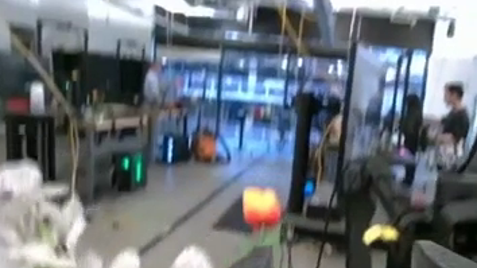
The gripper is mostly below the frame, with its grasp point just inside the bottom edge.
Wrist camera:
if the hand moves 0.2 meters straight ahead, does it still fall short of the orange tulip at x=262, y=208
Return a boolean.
True
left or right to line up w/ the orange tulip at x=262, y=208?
left
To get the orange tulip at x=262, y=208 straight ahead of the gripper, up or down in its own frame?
Down
